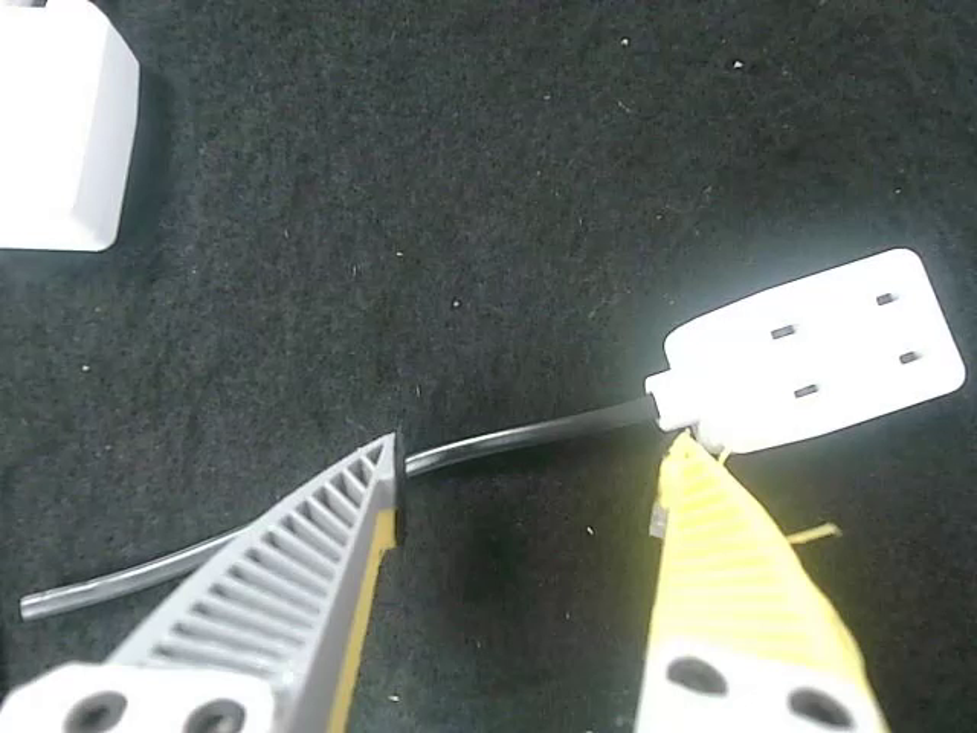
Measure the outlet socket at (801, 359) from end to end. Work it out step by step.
Real size ≈ 5.8 cm
Edges: (657, 408), (942, 313)
Size in pixels = √((942 - 657)² + (408 - 313)²) = 300 px
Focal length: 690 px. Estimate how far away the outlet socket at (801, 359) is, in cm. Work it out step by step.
Depth = focal length × real size / size in pixels = 690 × 5.8 / 300 = 13.3 cm
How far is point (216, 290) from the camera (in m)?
0.16
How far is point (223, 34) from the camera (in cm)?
17.5
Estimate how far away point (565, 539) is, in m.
0.15
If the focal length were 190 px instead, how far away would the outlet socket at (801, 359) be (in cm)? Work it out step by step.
Depth = focal length × real size / size in pixels = 190 × 5.8 / 300 = 3.7 cm
